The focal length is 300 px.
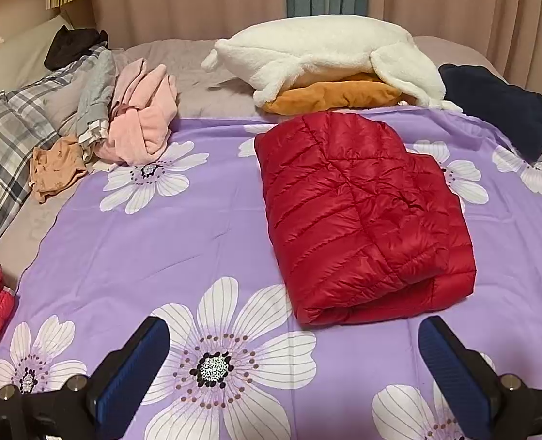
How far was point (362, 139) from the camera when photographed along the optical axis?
0.341 m

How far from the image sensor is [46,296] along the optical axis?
39.7 cm

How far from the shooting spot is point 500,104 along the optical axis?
1.640ft

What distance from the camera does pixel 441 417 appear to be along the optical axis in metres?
0.229

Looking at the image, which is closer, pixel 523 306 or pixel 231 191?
pixel 523 306

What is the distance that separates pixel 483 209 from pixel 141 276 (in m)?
0.588

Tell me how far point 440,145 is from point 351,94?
0.232m

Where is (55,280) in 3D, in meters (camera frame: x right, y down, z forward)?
(-0.388, 0.102, 0.420)

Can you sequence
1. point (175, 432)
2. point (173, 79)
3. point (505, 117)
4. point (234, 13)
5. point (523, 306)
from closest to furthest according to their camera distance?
point (175, 432) < point (523, 306) < point (505, 117) < point (173, 79) < point (234, 13)

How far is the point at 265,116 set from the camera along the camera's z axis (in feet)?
2.103

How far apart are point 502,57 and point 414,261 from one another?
1521mm

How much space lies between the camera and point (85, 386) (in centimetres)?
6.4

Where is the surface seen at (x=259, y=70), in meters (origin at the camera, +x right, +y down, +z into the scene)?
(-0.030, -0.323, 0.586)

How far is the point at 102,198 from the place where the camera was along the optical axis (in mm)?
568

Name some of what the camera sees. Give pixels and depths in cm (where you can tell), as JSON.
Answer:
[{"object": "grey plaid cloth", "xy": [11, 135]}, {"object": "crumpled pink garment", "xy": [142, 120], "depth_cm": 62.0}, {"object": "dark navy garment", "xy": [500, 108], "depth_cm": 50.0}, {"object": "white fleece garment", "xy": [326, 55], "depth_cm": 56.1}]

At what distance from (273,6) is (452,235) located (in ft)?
4.155

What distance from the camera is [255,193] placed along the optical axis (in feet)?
1.700

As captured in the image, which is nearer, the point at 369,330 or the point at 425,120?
the point at 369,330
